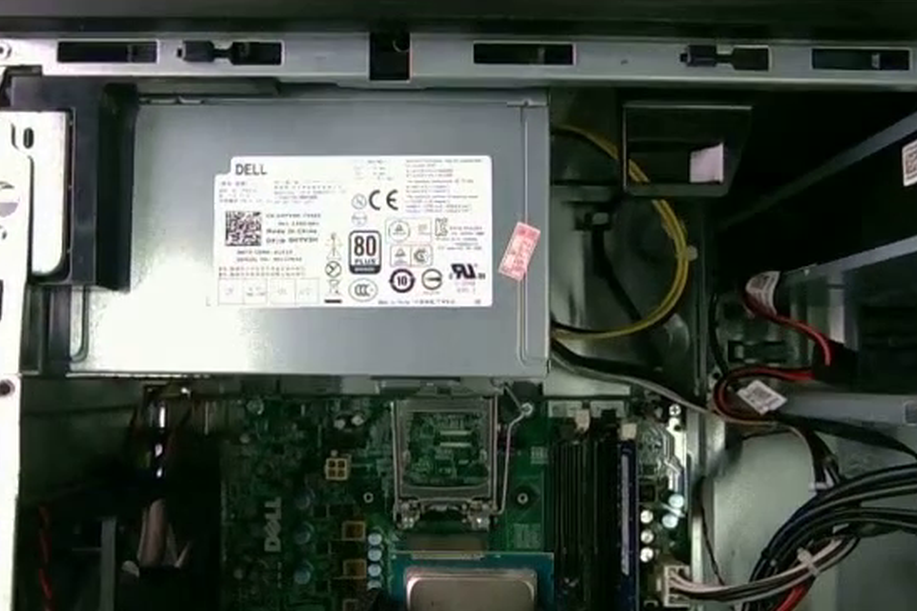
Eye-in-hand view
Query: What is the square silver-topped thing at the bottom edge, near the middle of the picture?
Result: A computer processor
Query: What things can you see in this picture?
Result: A Dell power supply, a green motherboard, a processor, an open socket frame, memory slots and bundles of cables inside a computer case.
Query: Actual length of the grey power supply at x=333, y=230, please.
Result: 11.5 cm
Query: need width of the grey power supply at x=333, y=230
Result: 7.9 cm
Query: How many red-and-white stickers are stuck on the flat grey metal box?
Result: There is one.
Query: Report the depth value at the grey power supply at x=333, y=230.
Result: 18.4 cm
